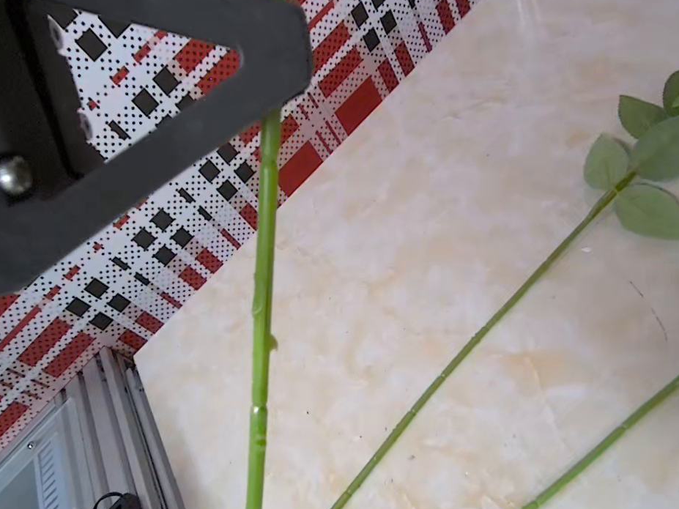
Query: between the table at (469, 91) and point (404, 455) which is further from camera
Result: the table at (469, 91)
Query: depth of point (242, 390)
[centimeters]
Result: Somewhere near 47.7 cm.
Query: Depth to point (291, 251), please. [centimeters]
Result: It's 55.5 cm away.
Query: What's the straight distance from point (571, 156) over to the table at (469, 91)? [centimeters]
Result: Straight line: 15.5 cm.
Query: Work out how far point (291, 251) is from point (242, 390). [centimeters]
Result: Straight line: 15.5 cm.
Query: Estimate depth: point (571, 156). [centimeters]
Result: 44.0 cm from the camera.
